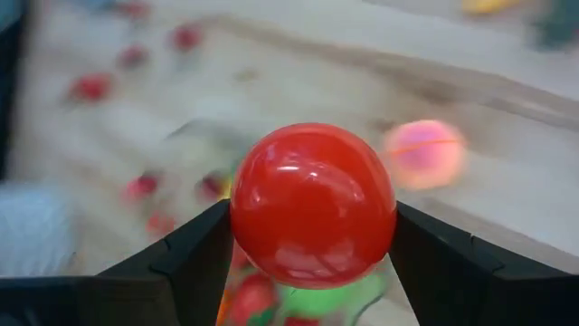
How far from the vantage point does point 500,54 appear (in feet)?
0.714

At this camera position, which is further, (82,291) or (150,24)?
(150,24)

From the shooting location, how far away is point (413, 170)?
207 millimetres

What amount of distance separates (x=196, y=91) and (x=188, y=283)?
0.289 m

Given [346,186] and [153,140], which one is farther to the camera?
[153,140]

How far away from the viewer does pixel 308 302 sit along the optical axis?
0.237m

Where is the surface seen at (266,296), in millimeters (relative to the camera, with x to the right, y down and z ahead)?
(-19, 117, 259)

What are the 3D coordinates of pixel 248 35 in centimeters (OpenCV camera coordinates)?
(-3.9, -12.6, 29.3)

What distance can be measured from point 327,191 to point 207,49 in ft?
0.918

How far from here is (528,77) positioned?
8.36 inches

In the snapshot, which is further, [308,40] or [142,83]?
[142,83]

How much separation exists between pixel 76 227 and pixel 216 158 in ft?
0.859

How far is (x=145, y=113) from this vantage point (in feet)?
1.152

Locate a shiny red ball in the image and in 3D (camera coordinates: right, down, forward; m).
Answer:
(312, 204), at (0.007, 0.012, 0.083)

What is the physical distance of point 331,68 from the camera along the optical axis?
0.870 ft

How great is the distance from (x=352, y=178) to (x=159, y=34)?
33.5 cm

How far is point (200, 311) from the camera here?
7.0 centimetres

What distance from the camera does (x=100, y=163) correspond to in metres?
0.386
